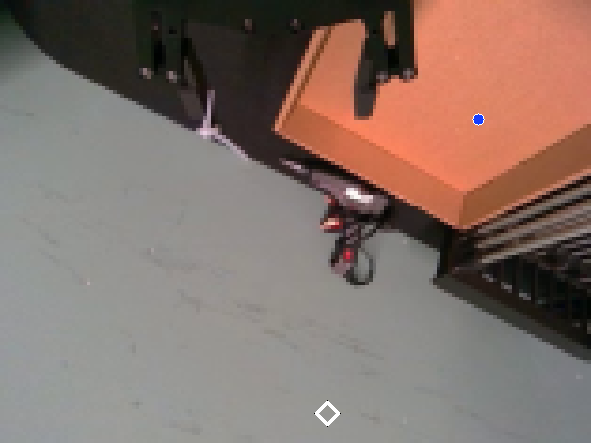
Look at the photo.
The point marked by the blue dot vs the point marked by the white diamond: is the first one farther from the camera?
no
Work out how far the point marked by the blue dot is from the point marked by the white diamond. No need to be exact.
approx. 30 centimeters
